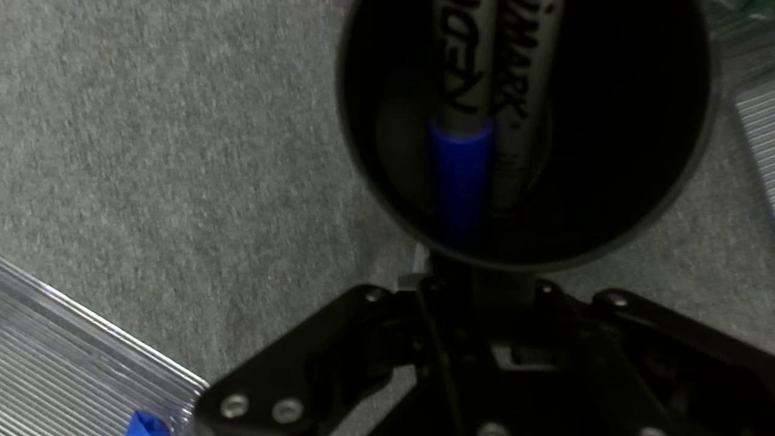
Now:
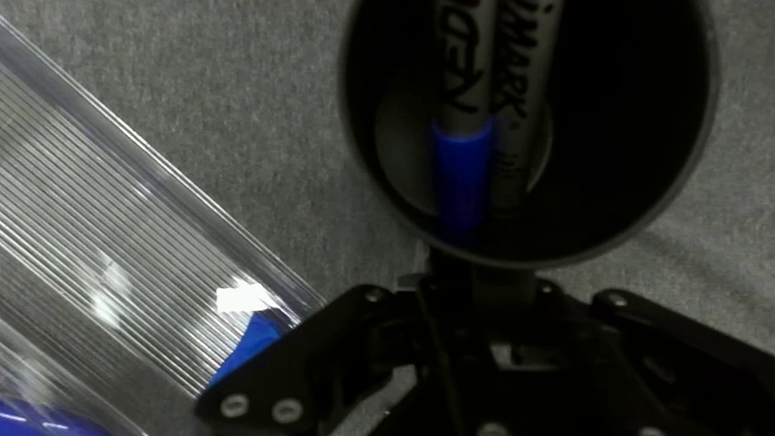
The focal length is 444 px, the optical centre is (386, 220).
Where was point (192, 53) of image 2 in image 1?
[35, 176]
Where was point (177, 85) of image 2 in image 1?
[28, 208]
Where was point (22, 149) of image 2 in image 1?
out of view
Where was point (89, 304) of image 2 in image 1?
out of view
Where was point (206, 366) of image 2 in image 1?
out of view
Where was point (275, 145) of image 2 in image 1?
[127, 243]
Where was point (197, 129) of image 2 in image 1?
[54, 244]
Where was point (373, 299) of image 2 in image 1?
on the gripper
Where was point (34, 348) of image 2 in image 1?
out of view
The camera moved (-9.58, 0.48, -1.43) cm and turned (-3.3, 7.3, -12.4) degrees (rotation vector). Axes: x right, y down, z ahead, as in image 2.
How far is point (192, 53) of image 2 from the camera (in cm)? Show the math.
In image 1: (35, 176)
Lens distortion: small
Corrected for the turn = (35, 176) rotated by (3.3, -7.3, 12.4) degrees = (-49, 52)
Disparity in x = -49 - 192 = -241 px
Pixels from centre = -49 - 386 = -435 px
Depth = (focal length * move right - pixels from centre * move ahead) / disparity = (444 * (-9.58) - (-435) * (-1.43)) / (-241) = (-4253.52 - 622.05) / (-241) = -4875.57 / (-241) = 20.2 cm
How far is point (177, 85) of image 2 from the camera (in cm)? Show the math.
In image 1: (28, 208)
Lens distortion: small
Corrected for the turn = (28, 208) rotated by (3.3, -7.3, 12.4) degrees = (-64, 86)
Disparity in x = -64 - 177 = -241 px
Pixels from centre = -64 - 386 = -450 px
Depth = (focal length * move right - pixels from centre * move ahead) / disparity = (444 * (-9.58) - (-450) * (-1.43)) / (-241) = (-4253.52 - 643.5) / (-241) = -4897.02 / (-241) = 20.3 cm
